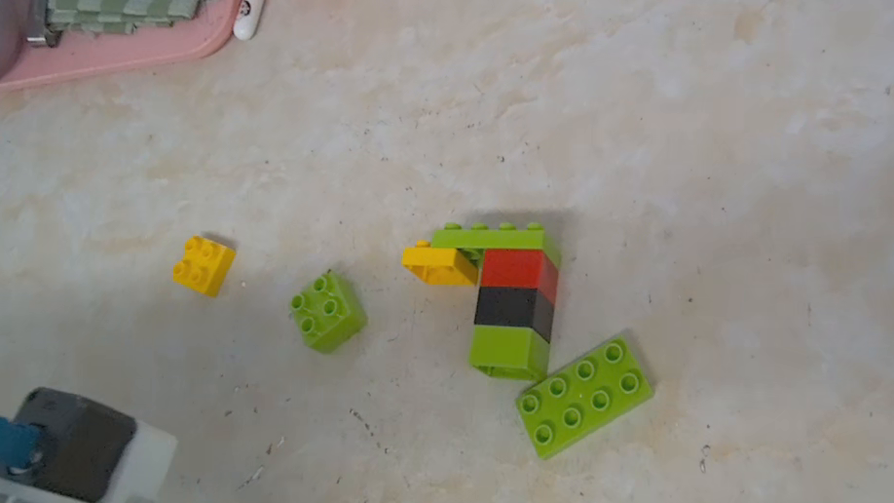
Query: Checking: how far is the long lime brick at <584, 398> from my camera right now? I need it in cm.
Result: 32.2 centimetres.
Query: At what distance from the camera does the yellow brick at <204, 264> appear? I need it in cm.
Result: 42.0 centimetres.
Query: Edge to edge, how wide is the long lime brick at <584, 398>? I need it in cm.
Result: 3.3 centimetres.
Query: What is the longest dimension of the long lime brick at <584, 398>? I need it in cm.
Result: 6.4 centimetres.
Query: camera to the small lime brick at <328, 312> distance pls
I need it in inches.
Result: 14.4 inches.
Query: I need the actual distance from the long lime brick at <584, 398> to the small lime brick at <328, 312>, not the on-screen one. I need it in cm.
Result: 15.2 centimetres.
